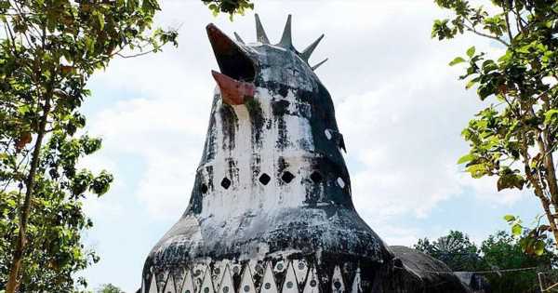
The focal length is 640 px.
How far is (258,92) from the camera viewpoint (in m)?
8.52

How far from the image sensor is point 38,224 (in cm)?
1142

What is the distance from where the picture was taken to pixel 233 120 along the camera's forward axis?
8.61m

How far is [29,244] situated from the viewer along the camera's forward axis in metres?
10.9

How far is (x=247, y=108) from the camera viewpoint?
27.9 ft

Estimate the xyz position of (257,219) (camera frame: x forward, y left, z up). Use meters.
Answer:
(7.79, 0.26, -0.88)

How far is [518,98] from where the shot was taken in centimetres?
602

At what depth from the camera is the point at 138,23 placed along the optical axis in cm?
891

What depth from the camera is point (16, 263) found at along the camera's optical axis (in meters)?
9.09

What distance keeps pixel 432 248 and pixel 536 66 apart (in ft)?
84.6

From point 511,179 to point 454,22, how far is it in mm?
2827

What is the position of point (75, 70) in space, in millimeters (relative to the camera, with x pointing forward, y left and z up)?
(8203, 2589, 971)

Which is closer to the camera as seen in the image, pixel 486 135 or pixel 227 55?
pixel 486 135

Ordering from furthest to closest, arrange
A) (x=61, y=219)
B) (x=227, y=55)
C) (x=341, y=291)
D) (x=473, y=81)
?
1. (x=61, y=219)
2. (x=227, y=55)
3. (x=341, y=291)
4. (x=473, y=81)

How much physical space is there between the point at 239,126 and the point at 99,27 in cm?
252

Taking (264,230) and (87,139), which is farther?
(87,139)

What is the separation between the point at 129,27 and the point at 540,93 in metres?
5.55

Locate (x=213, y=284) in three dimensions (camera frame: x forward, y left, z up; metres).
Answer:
(7.43, 0.76, -1.59)

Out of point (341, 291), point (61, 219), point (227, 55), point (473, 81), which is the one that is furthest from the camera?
point (61, 219)

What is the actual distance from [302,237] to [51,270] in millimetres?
8053

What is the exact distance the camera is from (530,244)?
19.0ft

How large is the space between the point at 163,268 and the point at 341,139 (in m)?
3.03
